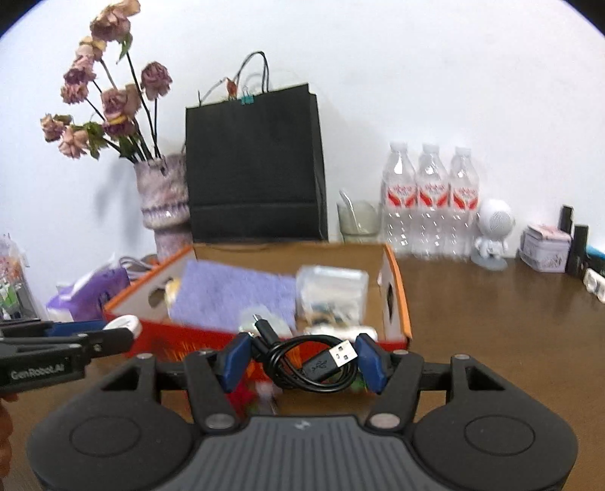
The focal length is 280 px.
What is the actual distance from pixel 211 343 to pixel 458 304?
0.332 m

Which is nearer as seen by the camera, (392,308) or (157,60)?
(392,308)

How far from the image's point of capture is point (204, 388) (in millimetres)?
69

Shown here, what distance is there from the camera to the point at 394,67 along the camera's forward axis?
0.410m

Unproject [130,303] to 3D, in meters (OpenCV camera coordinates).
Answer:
(-0.222, 0.040, 0.309)

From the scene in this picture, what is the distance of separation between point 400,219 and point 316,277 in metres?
0.246

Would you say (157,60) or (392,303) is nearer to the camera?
(392,303)

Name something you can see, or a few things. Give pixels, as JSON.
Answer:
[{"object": "coiled black USB cable", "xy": [314, 359]}]

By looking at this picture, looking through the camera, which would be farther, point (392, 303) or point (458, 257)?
point (458, 257)

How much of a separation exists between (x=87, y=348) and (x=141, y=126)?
0.606 metres

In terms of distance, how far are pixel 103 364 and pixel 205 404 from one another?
0.330 m

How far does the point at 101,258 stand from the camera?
0.770 metres

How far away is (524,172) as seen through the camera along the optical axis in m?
0.427

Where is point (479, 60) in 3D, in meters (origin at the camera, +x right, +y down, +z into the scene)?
(0.351, -0.423, 0.355)

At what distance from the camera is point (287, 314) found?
1.060 feet

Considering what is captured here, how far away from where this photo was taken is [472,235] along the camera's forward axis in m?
0.477

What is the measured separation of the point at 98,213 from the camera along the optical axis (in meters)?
0.697

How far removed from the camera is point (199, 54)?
46.0 centimetres
